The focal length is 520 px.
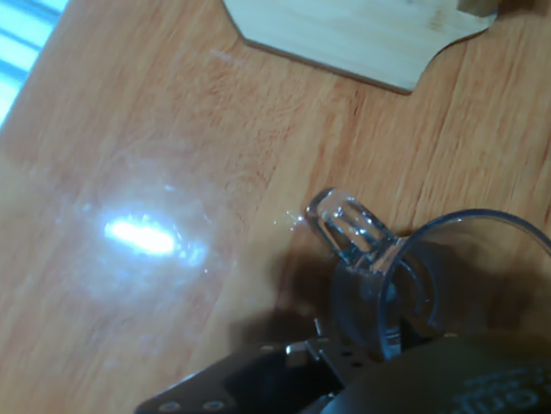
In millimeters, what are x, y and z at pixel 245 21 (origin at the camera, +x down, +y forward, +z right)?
(-121, 342, -20)

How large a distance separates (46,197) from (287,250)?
0.154 m

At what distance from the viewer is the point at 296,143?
13.71 inches

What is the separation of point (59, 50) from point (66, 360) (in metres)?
0.193

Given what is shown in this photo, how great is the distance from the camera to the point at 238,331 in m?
0.332

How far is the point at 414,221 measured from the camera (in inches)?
13.95

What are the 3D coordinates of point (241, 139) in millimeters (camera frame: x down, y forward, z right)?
(-44, 343, -22)

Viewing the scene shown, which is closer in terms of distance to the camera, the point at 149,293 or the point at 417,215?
the point at 149,293

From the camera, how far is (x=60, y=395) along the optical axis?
0.313m

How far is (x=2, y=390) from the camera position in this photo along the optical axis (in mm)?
310

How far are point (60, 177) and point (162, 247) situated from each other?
0.250 ft

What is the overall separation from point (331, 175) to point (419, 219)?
68 millimetres

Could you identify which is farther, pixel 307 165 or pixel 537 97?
pixel 537 97

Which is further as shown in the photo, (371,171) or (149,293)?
(371,171)

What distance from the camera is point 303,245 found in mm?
343

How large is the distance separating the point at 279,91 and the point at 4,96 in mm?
174

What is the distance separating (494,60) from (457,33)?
36mm

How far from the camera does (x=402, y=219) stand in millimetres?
353

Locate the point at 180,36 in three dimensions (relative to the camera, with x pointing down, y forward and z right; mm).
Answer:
(-112, 345, -62)

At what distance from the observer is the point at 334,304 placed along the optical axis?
0.336m

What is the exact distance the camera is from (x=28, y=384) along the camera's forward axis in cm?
31.2
